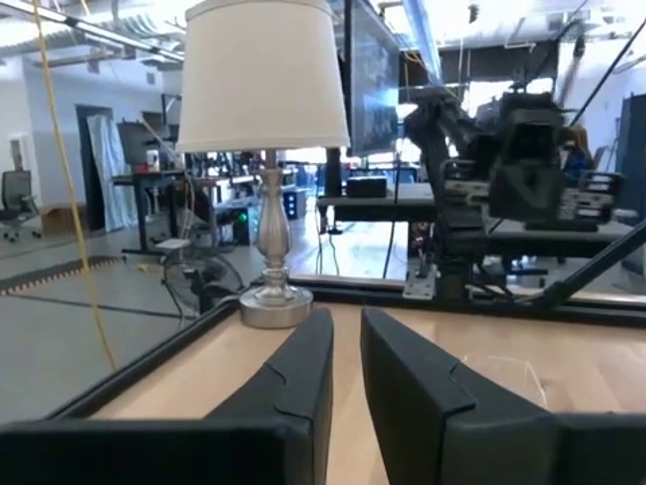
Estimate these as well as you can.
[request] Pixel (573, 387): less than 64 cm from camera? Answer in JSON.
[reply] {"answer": true}
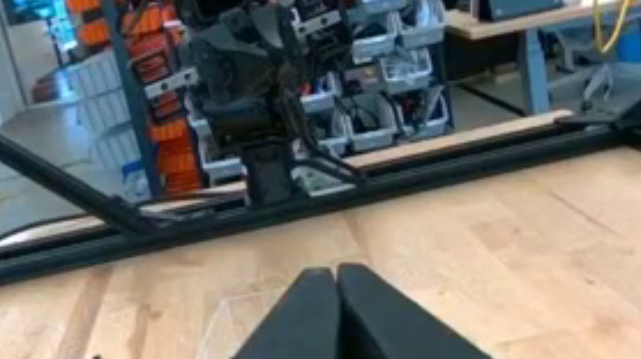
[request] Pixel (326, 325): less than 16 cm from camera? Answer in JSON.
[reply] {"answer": true}
